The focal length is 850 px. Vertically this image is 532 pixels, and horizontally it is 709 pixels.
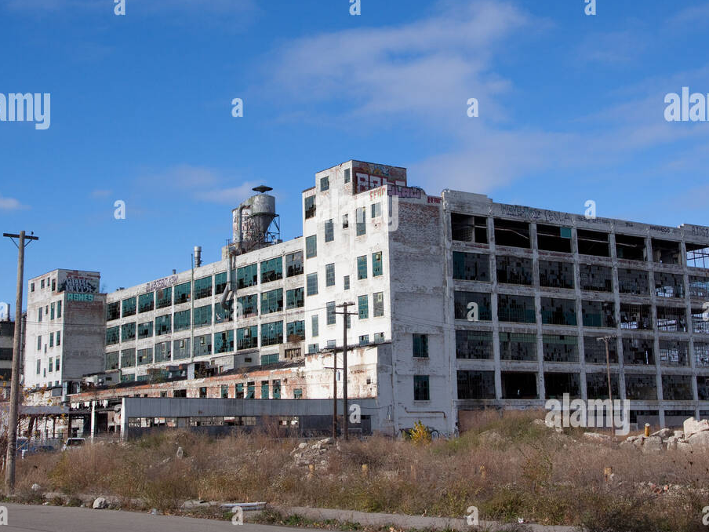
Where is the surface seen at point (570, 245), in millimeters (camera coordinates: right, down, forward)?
(18891, -1756, 73944)

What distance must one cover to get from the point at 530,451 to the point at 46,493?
54.1 feet

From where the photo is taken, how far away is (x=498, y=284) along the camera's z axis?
2688 inches

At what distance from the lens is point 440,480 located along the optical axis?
20.3 meters

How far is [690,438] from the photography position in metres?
35.3

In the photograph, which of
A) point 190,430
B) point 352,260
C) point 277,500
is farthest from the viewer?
point 352,260

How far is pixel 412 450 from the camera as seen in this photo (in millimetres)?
35645

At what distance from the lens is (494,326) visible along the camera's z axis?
67166mm

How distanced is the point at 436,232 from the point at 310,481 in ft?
146

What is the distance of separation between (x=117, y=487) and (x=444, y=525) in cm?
1283

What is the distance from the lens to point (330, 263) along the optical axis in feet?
226

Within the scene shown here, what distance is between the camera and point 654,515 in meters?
14.8

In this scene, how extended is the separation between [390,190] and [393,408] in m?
16.3

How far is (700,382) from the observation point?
7908 cm

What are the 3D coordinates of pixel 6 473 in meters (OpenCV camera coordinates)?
(-12.24, 7.30, 29.99)

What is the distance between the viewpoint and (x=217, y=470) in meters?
26.9

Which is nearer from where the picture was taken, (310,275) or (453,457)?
(453,457)

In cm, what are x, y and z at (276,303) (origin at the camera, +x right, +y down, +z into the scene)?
(-697, 332, 7573)

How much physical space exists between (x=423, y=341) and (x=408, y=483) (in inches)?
1732

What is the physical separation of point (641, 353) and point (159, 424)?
42322 mm

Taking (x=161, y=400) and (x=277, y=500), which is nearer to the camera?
(x=277, y=500)

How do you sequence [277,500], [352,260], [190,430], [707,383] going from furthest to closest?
1. [707,383]
2. [352,260]
3. [190,430]
4. [277,500]

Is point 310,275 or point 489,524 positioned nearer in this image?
point 489,524
